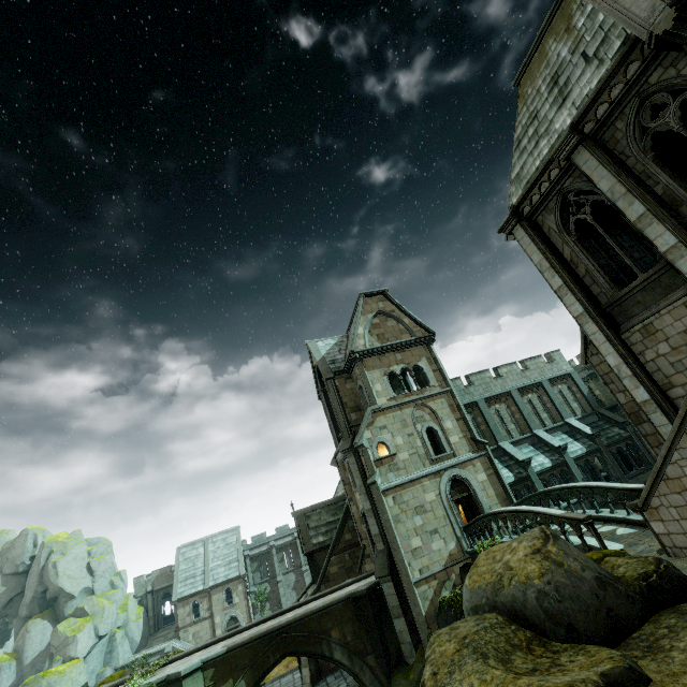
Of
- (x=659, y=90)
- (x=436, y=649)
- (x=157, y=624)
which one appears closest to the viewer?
(x=436, y=649)

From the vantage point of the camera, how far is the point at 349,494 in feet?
81.4

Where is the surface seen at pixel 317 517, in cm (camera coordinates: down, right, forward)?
(1468, -221, 2891)

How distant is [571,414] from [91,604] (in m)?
55.3

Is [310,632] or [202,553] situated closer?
[310,632]

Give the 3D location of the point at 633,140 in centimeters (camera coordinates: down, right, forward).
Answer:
(-624, 891, 1054)

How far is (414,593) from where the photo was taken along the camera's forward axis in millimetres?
17188

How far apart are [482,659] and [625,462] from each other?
1387 inches

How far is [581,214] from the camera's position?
12.6 meters

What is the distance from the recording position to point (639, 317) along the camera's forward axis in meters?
11.3

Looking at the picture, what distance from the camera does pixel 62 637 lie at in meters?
36.9

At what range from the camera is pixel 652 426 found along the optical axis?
11445 mm

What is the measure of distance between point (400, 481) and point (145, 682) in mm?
15289

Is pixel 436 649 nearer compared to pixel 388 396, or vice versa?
pixel 436 649

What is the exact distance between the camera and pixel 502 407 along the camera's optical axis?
26562mm

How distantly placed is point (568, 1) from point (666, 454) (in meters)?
16.8

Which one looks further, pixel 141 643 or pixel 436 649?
pixel 141 643

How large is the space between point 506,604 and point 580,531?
814cm

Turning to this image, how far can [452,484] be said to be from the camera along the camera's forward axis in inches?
803

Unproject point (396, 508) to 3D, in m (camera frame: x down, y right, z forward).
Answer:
(9.20, 2.97, 19.17)

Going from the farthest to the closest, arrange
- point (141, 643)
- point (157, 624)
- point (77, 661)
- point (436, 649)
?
point (157, 624) → point (141, 643) → point (77, 661) → point (436, 649)

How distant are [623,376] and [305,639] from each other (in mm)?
18995

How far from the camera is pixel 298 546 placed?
51.0m
